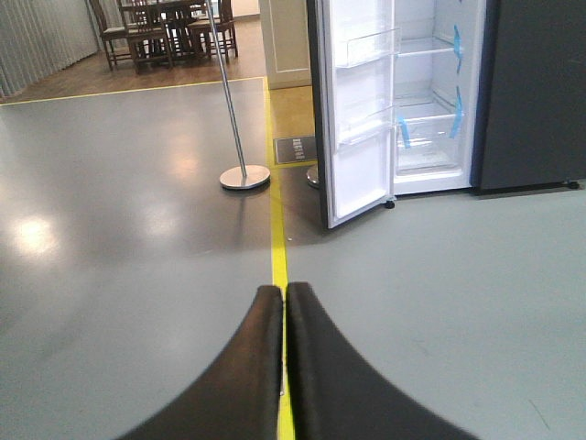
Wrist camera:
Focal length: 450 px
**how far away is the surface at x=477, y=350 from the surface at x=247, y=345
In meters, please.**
About 1.31 m.

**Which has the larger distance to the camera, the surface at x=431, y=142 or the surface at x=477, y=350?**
The surface at x=431, y=142.

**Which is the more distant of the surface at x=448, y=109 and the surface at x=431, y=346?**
The surface at x=448, y=109.

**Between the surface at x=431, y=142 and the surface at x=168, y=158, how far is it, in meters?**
About 1.63 m.

